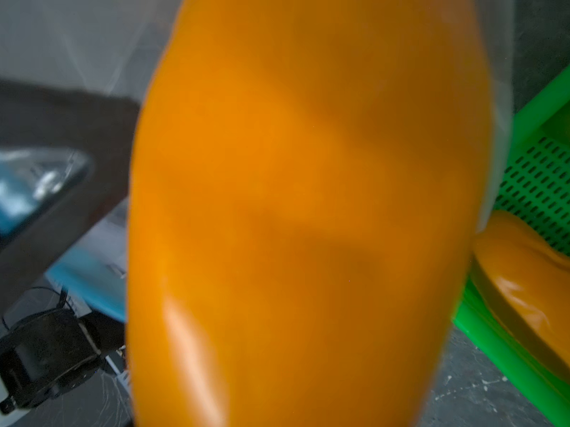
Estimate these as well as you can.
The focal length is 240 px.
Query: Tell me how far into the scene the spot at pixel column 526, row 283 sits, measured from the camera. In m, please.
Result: 0.196
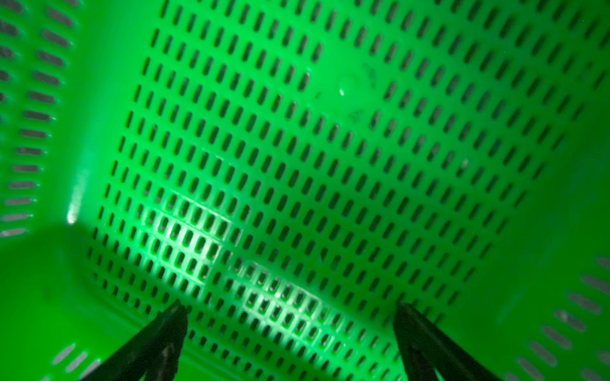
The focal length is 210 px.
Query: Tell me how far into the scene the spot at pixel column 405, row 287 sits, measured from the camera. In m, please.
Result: 0.106
